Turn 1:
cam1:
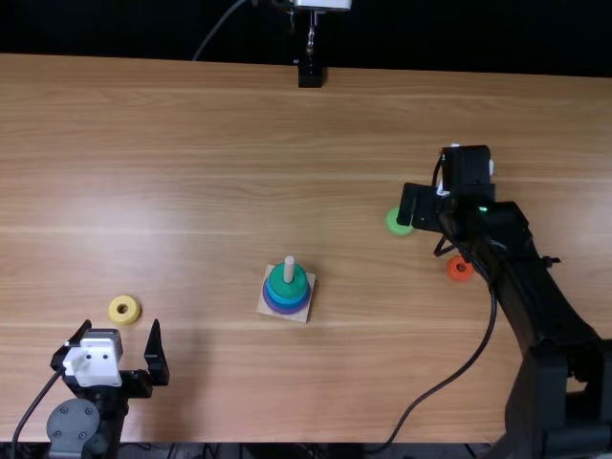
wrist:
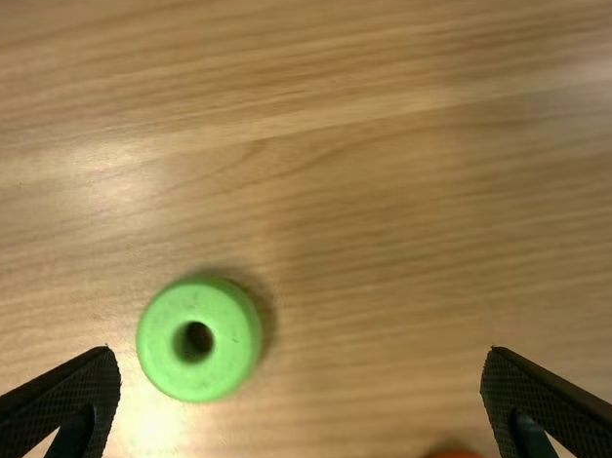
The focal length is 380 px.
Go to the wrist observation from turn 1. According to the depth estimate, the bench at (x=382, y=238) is 17 centimetres from the camera.
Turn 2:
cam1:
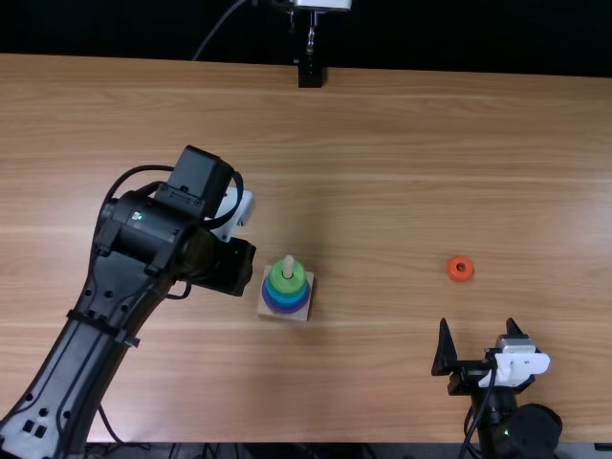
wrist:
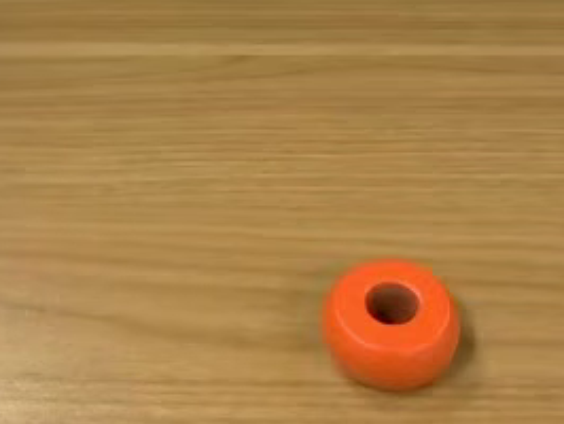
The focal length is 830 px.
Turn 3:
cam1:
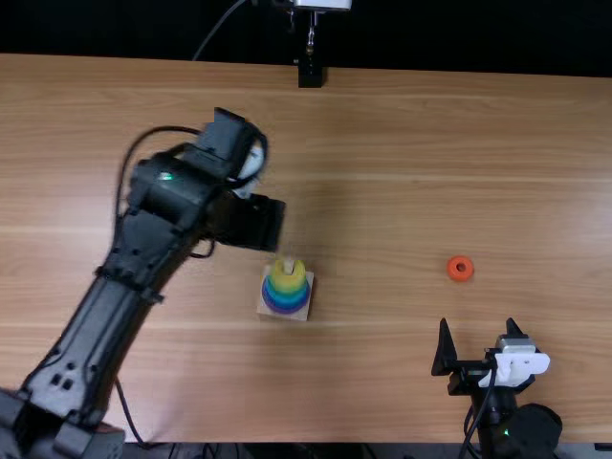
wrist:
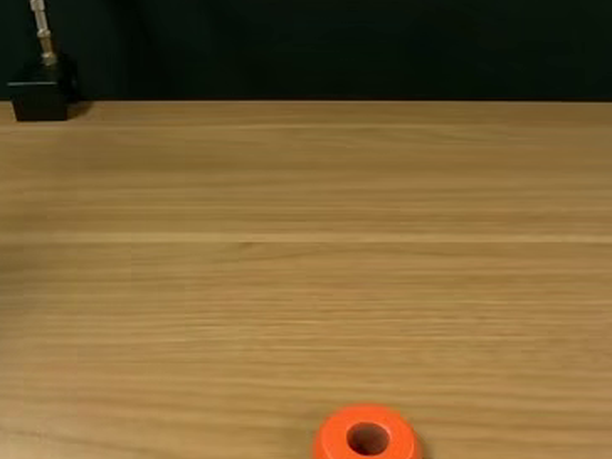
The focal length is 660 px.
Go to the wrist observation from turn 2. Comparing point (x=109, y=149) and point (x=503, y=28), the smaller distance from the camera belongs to point (x=109, y=149).
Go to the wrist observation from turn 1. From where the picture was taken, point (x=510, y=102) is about 18 centimetres away.
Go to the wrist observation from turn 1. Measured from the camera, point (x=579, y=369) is 17 centimetres away.
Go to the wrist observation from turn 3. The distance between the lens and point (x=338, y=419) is 26 centimetres.
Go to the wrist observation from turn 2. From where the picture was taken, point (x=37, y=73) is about 40 centimetres away.
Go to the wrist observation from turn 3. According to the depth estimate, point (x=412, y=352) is 33 centimetres from the camera.
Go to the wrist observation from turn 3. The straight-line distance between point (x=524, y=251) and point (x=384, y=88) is 35 centimetres.
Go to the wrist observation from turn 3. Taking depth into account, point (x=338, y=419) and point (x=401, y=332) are 9 centimetres apart.
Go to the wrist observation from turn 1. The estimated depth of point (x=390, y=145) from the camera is 18 centimetres.
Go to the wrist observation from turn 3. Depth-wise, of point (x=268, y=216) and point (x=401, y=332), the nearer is point (x=401, y=332).
